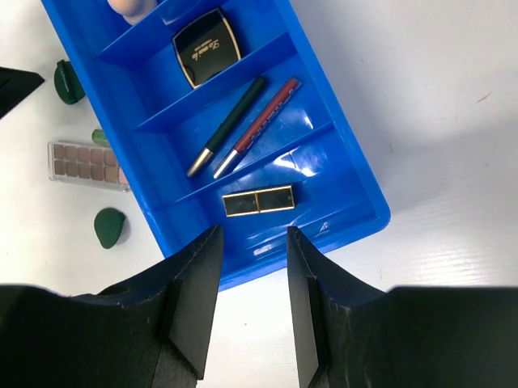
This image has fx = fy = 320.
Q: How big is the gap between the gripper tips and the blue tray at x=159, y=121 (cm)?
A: ~21.3 cm
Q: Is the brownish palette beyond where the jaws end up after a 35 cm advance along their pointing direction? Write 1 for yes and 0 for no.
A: 0
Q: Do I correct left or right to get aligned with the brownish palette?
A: left
